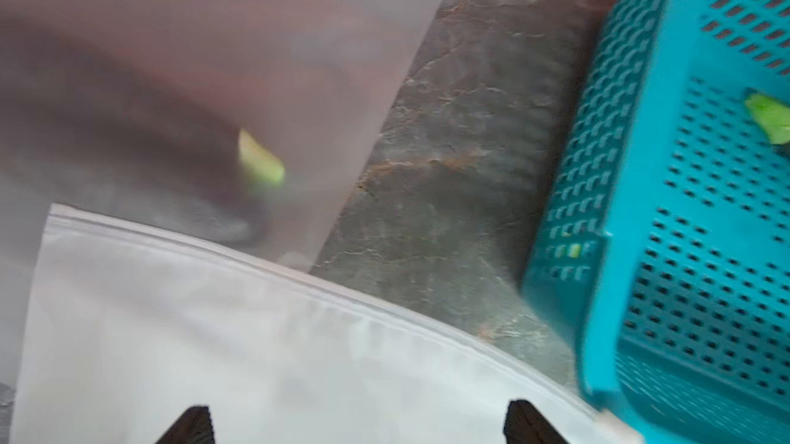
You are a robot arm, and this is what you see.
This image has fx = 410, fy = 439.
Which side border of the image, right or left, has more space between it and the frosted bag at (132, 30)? right
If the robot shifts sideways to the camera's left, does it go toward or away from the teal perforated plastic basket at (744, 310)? away from
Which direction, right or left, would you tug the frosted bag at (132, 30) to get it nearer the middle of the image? right
